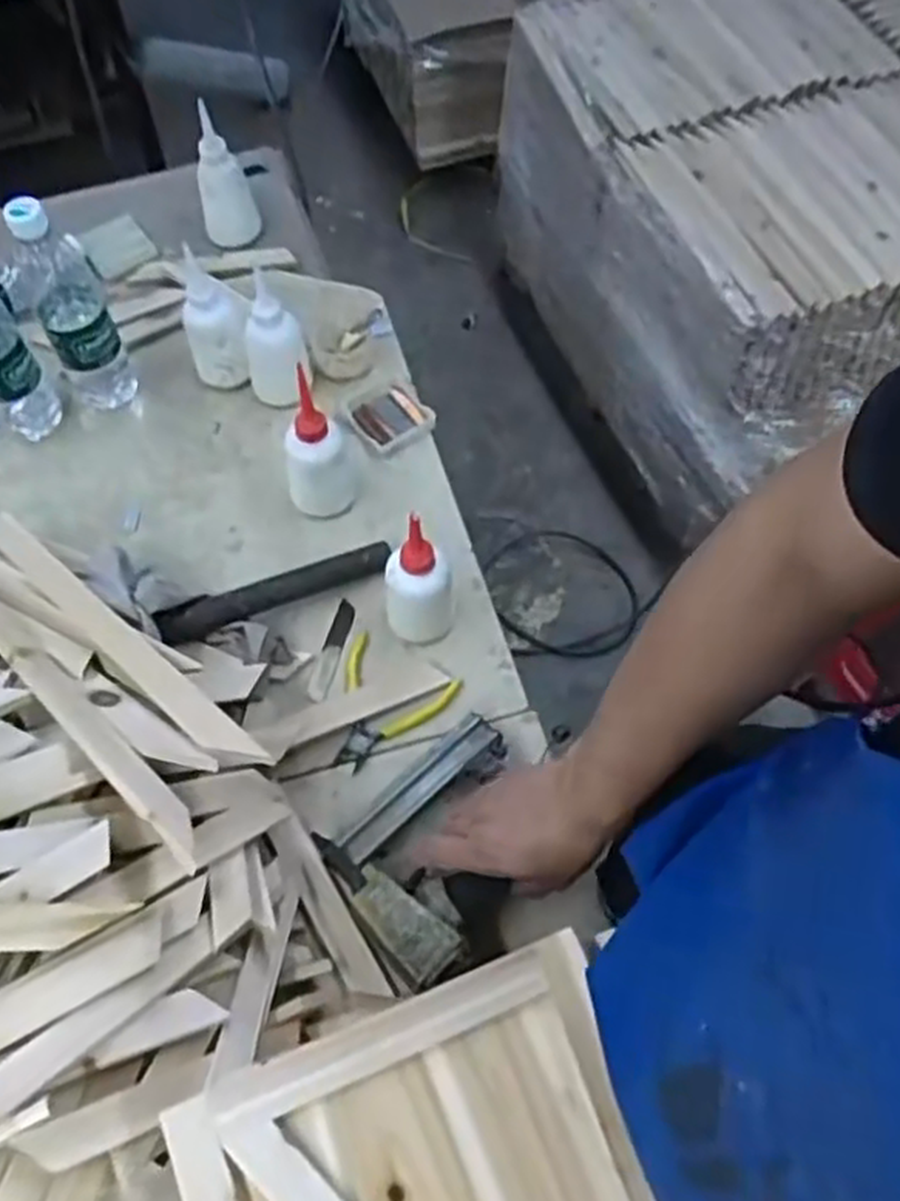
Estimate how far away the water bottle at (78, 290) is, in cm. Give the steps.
Edges: (28, 196), (114, 410)
True size ≈ 22.1 cm
Size in the image = √((114 − 28)² + (410 − 196)²) = 231 px
Focal length ≈ 890 px
Depth = focal length × true size / size in the image = 890 × 22.1 / 231 = 85.1 cm
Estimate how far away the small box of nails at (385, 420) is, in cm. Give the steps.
Edges: (362, 441), (429, 407)
True size ≈ 7.8 cm
Size in the image = √((429 − 362)² + (441 − 407)²) = 75 px
Depth = focal length × true size / size in the image = 890 × 7.8 / 75 = 92.6 cm
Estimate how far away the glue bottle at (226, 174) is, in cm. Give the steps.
Edges: (196, 99), (250, 245)
True size ≈ 17.6 cm
Size in the image = √((250 − 196)² + (245 − 99)²) = 156 px
Depth = focal length × true size / size in the image = 890 × 17.6 / 156 = 100.4 cm
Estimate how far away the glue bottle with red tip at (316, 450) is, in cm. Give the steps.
Edges: (303, 363), (326, 519)
True size ≈ 14.5 cm
Size in the image = √((326 − 303)² + (519 − 363)²) = 158 px
Depth = focal length × true size / size in the image = 890 × 14.5 / 158 = 81.7 cm
